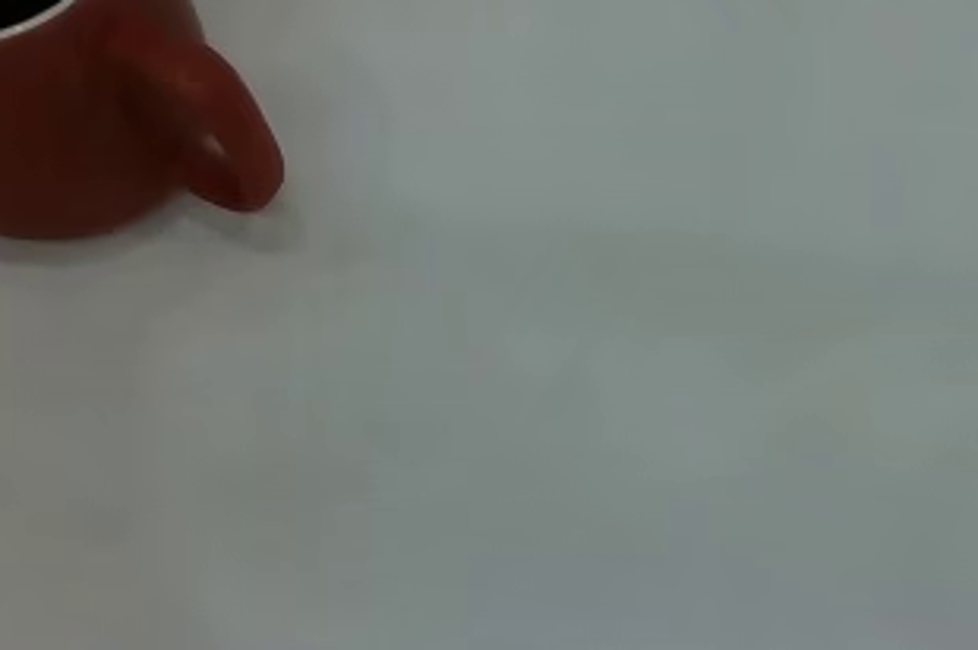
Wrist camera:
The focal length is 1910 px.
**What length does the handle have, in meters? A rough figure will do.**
0.06m

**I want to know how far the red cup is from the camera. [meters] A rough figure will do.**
0.53m

